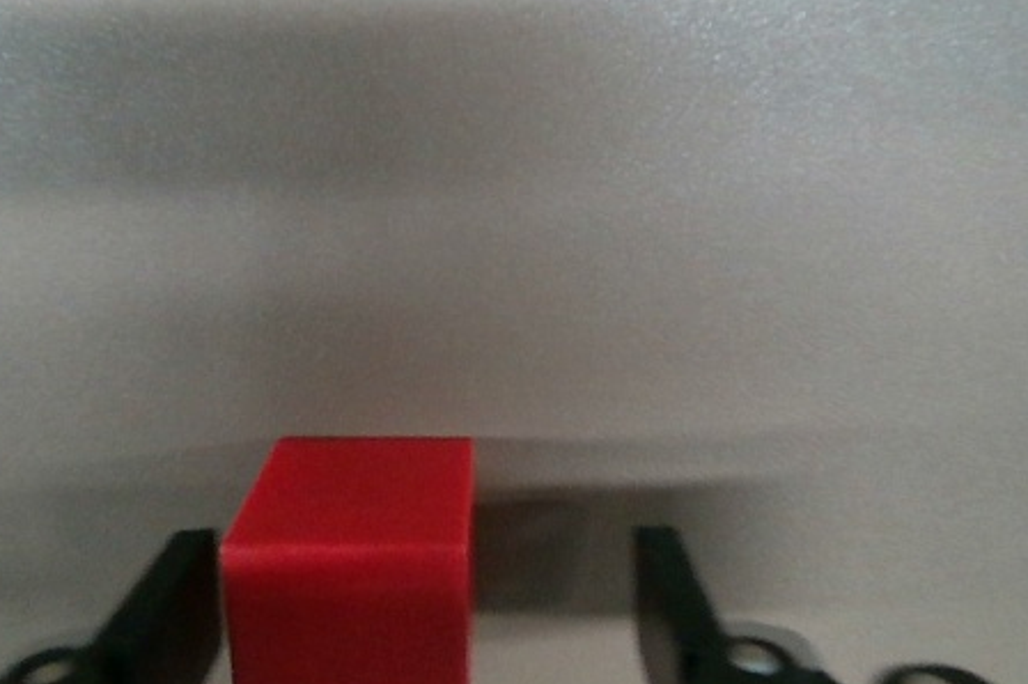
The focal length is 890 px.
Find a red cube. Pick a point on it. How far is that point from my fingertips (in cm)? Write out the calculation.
Where the fingertips would meet: at (426, 558), depth: about 16.4 cm
Red cube: at (345, 554), depth: about 12.3 cm
Ahead = object depth - fingertip depth = 12.3 - 16.4 = -4.1 cm
Right of the fingertips: about -0.9 cm
Down from the fingertips: about -1.5 cm
Straight-line distance = sqrt(ahead^2 + right^2 + down^2) = sqrt((-4.1)^2 + (-0.9)^2 + (-1.5)^2) = 4.5 cm
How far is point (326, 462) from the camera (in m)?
0.15
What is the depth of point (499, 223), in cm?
14.6
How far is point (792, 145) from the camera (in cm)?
14.2
